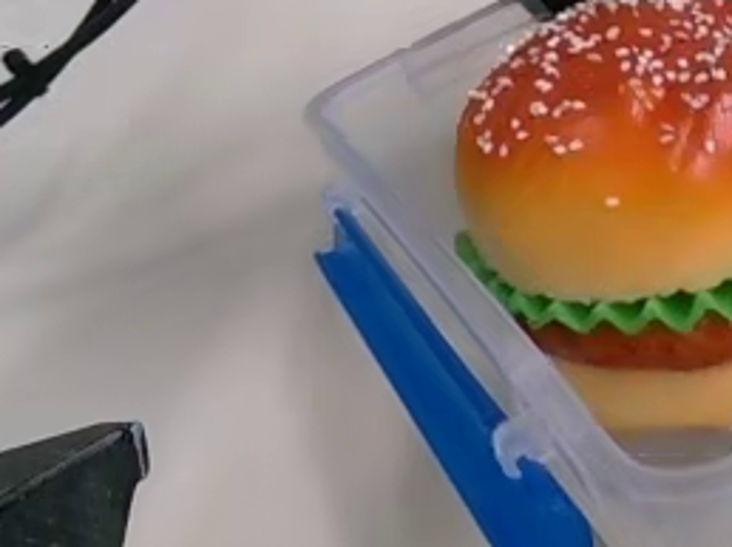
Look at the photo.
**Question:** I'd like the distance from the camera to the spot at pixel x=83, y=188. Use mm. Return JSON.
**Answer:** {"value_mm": 481}

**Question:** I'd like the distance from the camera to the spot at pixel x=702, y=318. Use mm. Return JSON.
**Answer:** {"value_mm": 219}

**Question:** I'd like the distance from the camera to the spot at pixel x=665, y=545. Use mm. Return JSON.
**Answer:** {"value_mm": 167}

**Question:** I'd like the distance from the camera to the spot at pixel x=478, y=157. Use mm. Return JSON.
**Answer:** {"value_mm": 237}

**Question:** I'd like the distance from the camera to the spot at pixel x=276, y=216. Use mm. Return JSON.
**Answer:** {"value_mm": 436}

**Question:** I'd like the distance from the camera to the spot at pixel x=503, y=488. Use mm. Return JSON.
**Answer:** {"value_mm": 218}

